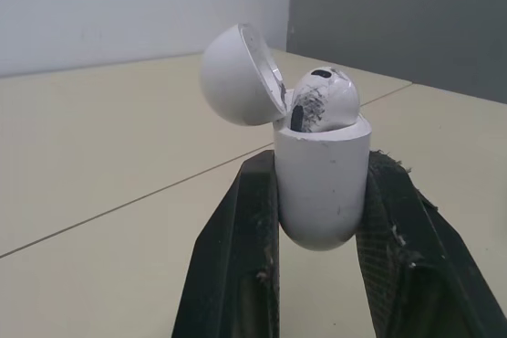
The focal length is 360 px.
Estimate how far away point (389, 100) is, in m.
0.52
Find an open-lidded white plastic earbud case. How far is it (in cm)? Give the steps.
Pixel: (322, 166)
Edges: (239, 24), (358, 224)
Apparent size = √((358 - 239)² + (224 - 24)²) = 233 px
Real size ≈ 4.8 cm
Depth = focal length × real size / apparent size = 360 × 4.8 / 233 = 7.4 cm
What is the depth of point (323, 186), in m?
0.07
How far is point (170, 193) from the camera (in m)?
0.27
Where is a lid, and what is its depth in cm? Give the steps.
Pixel: (241, 79)
Edges: (219, 35), (260, 123)
Apparent size = √((260 - 219)² + (123 - 35)²) = 97 px
Real size ≈ 1.9 cm
Depth = focal length × real size / apparent size = 360 × 1.9 / 97 = 7.1 cm
